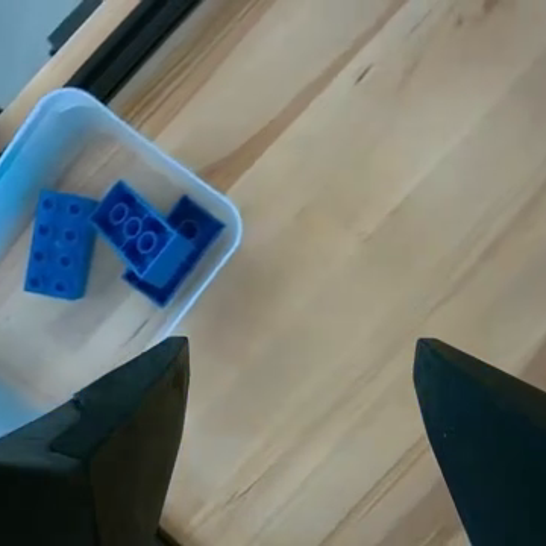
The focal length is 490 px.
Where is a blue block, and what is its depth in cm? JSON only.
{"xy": [61, 247], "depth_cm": 30.3}
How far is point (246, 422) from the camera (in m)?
0.338
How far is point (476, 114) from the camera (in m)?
0.326
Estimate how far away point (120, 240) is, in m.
0.299
